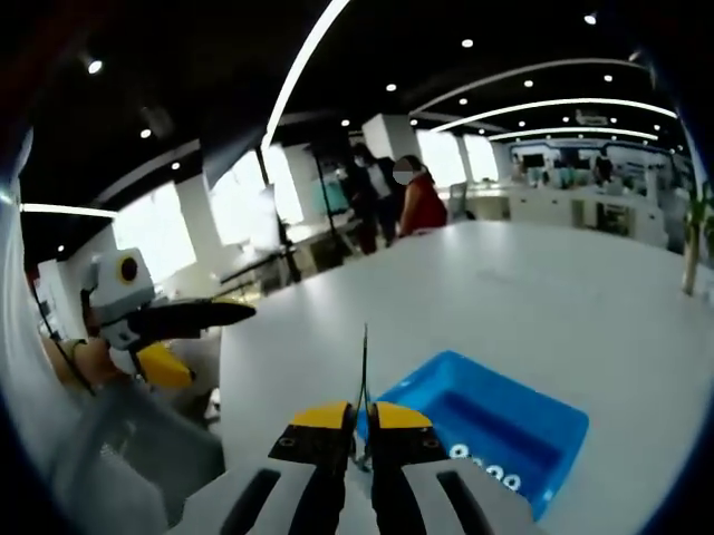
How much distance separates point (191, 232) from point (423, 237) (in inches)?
156.92

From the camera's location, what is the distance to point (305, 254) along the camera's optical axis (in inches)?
117.15

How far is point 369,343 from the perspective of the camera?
0.368 metres

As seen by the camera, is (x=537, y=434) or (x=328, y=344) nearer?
(x=537, y=434)

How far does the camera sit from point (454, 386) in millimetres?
220

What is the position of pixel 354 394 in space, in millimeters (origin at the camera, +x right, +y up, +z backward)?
(-8, -135, -274)

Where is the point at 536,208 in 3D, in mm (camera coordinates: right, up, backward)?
(1818, 795, -1860)

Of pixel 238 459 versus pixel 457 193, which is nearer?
pixel 238 459

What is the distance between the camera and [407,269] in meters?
0.642

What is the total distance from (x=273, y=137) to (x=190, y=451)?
454.4 cm

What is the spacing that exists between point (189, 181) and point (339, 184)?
313.9 centimetres

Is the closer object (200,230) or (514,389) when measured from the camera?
(514,389)

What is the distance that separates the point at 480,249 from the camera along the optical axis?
2.160 feet

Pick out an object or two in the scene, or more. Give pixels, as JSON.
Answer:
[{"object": "tweezers", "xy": [365, 373]}]

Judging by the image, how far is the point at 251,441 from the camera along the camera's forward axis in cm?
21.9

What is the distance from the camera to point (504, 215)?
8.517 ft

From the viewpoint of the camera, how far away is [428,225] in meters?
1.725

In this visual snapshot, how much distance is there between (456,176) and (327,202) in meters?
4.143
